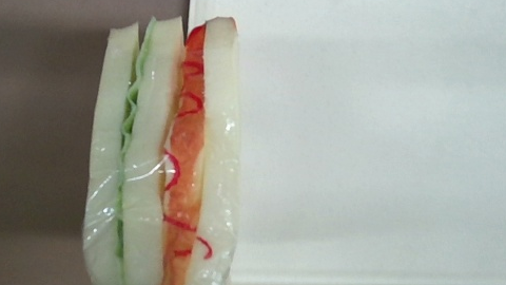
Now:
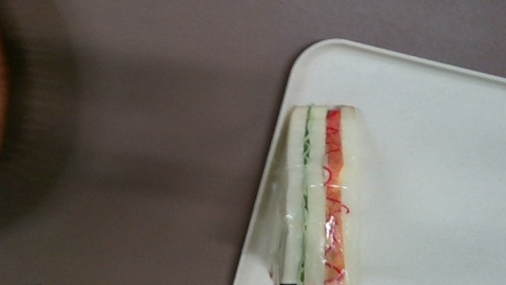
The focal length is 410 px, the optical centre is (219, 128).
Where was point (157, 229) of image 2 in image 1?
[67, 201]
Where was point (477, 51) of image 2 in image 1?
out of view
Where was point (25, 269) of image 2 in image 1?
out of view
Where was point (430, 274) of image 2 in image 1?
[392, 188]
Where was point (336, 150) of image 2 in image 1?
moved
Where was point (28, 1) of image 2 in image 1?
out of view
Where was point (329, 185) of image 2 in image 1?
moved
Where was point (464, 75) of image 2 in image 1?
out of view
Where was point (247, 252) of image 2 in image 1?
hidden
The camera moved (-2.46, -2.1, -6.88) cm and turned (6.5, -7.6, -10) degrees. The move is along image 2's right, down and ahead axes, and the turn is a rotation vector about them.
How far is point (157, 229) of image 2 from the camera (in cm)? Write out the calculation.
In image 1: (67, 201)
Lens distortion: small
Corrected for the turn = (67, 201) rotated by (-6.5, 7.6, 10) degrees = (109, 223)
Disparity in x = 109 − 157 = -48 px
Pixels from centre = 109 − 219 = -110 px
Depth = (focal length × move right − pixels from centre × move ahead) / disparity = (410 × (-2.46) − (-110) × (-6.88)) / (-48) = (-1008.6 − 756.8) / (-48) = -1765.4 / (-48) = 36.8 cm
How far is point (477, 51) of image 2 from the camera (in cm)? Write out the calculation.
In image 1: out of view, so can't triangulate
Estimated depth ≈ 30.7 cm
